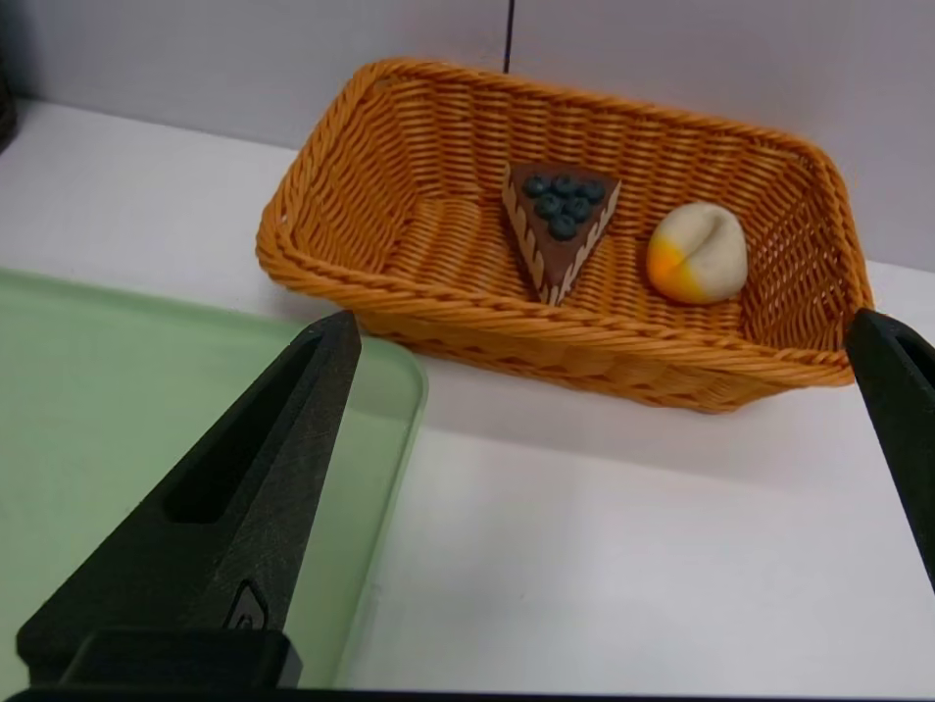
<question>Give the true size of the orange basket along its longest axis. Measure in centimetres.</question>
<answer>29.7 cm.</answer>
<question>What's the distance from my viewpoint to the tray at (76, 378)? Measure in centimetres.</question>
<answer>32.4 cm.</answer>
